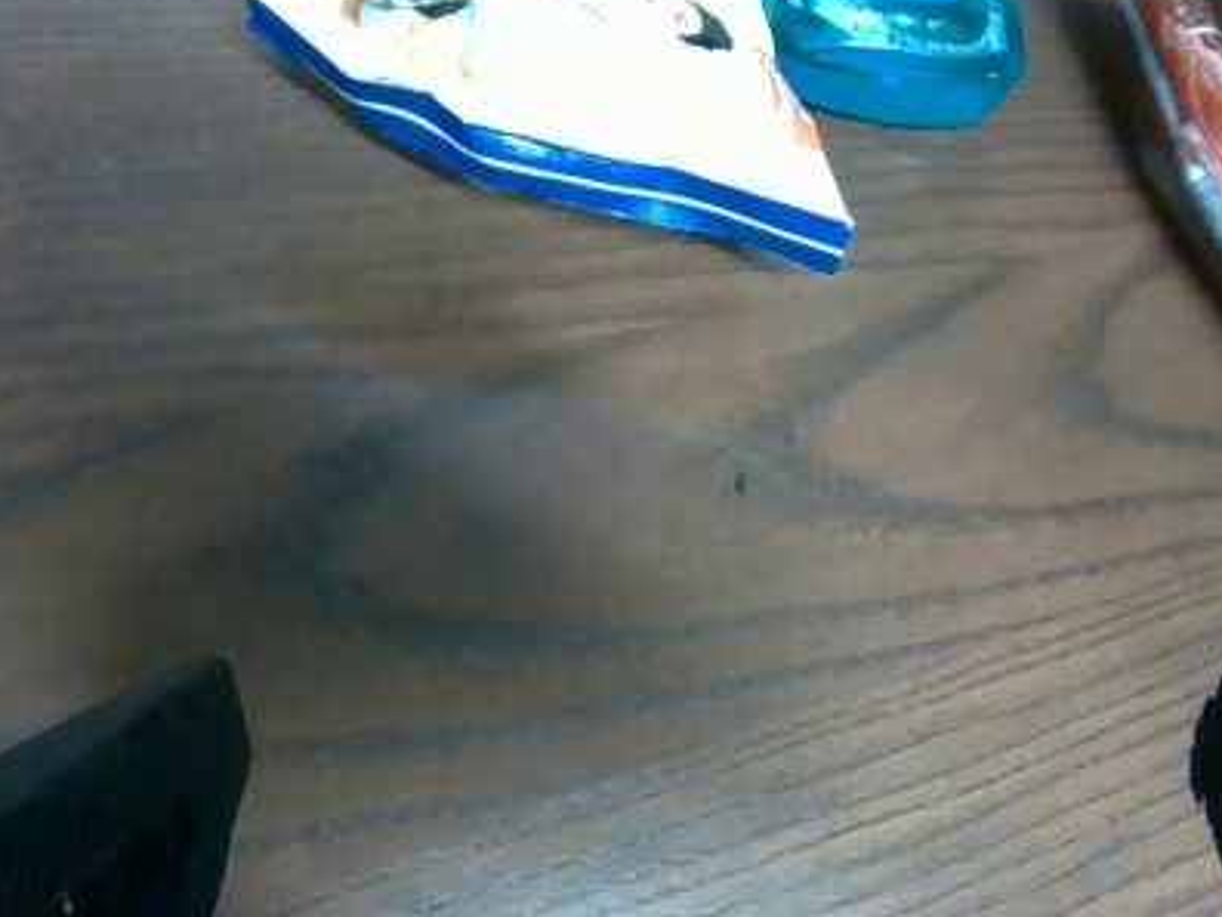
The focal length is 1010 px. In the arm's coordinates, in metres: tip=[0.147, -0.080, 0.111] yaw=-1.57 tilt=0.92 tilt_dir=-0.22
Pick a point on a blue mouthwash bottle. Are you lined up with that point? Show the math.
Blue mouthwash bottle: pixel (899, 32)
Where the gripper would land if lowered vertically: (539, 775)
Gap right in the image: about 0.074 m
Gap up in the image: about 0.183 m
Image right, in the arm's axes = (cos(yaw), sin(yaw)) = (cos(-1.57), sin(-1.57)) = (0.001, -1.000)
Image up, in the arm's axes = (-sin(yaw), cos(yaw)) = (1.000, 0.001)
Move = gap right * image right + gap up * image up = 0.074 * (0.001, -1.000) + 0.183 * (1.000, 0.001) = (0.183, -0.074) m
New position = tip + move = (0.147, -0.080) + (0.183, -0.074) = (0.330, -0.154) m
Distance to move = sqrt(0.183^2 + (-0.074)^2) = 0.197 m
Lined up (within 0.02 m)? 0.197 >= 0.02, so no
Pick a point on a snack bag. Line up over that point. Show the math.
Snack bag: pixel (563, 69)
Where the gripper would land if lowered vertically: (539, 775)
Gap right in the image: about -0.013 m (as if seen from straight overhead; perspective puts the point's pixel right of the landing spot)
Gap up in the image: about 0.139 m
Image right, in the arm's axes = (cos(yaw), sin(yaw)) = (cos(-1.57), sin(-1.57)) = (0.001, -1.000)
Image up, in the arm's axes = (-sin(yaw), cos(yaw)) = (1.000, 0.001)
Move = gap right * image right + gap up * image up = -0.013 * (0.001, -1.000) + 0.139 * (1.000, 0.001) = (0.139, 0.013) m
New position = tip + move = (0.147, -0.080) + (0.139, 0.013) = (0.286, -0.067) m
Distance to move = sqrt(0.139^2 + 0.013^2) = 0.140 m
Lined up before the move (within 0.02 m)? 0.140 >= 0.02, so no
